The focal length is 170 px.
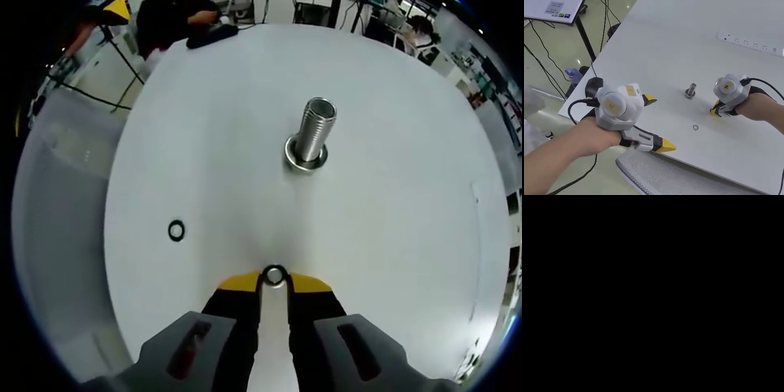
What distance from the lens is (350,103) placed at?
16.9 cm

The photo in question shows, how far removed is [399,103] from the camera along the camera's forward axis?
0.18 meters

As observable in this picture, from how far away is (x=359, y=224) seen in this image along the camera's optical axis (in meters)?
0.13

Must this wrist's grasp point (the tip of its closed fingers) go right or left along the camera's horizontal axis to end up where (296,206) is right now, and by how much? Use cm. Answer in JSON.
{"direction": "right", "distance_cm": 2.0}

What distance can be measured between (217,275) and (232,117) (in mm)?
151

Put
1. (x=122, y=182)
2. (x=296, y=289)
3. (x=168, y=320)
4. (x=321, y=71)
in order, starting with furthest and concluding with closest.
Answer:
(x=321, y=71)
(x=122, y=182)
(x=168, y=320)
(x=296, y=289)

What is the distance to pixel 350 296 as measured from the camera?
11.8 cm

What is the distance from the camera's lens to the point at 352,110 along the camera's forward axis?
166 millimetres

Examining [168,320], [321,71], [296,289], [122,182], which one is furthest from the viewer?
[321,71]

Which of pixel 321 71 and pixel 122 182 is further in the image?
pixel 321 71

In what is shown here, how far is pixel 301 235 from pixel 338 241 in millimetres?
32

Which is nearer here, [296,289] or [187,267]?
[296,289]

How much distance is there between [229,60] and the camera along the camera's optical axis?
196 mm

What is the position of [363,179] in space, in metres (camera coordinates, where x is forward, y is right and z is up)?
(0.144, 0.090, 0.020)

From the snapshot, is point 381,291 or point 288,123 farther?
point 288,123

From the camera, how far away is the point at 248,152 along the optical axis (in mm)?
152

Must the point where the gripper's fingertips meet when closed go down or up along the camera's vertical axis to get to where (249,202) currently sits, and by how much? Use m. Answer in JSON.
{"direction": "up", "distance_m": 0.060}

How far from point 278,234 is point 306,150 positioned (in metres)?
0.07

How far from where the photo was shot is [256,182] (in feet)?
0.47

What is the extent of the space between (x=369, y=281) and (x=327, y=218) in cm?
7.0

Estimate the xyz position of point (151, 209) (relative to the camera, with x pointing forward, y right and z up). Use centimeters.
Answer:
(13.9, -11.1, -1.0)

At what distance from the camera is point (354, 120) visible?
162 mm

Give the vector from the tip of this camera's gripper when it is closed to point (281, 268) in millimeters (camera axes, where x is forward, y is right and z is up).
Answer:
(0, 7, 9)

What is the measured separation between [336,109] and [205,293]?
227 mm

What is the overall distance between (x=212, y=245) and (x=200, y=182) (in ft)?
0.19

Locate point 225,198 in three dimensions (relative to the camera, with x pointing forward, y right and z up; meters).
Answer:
(0.141, -0.034, 0.001)

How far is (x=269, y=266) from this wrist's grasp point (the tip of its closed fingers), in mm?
11
